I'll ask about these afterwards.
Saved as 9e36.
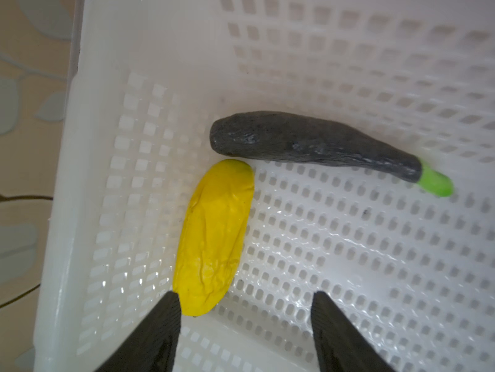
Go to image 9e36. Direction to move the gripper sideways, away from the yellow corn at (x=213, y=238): right.
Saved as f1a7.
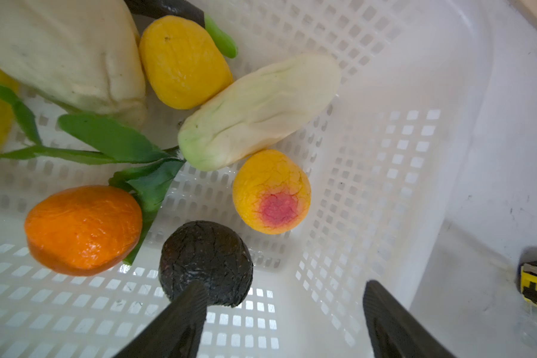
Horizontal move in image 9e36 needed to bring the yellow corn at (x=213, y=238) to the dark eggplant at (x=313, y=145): right.
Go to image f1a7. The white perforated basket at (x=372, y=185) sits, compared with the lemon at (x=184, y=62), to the right in the photo.
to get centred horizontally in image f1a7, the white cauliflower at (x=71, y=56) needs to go right.
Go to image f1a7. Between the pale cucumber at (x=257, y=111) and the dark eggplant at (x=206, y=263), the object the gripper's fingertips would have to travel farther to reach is the pale cucumber.
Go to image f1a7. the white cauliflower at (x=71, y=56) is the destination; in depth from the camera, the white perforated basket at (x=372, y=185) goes closer
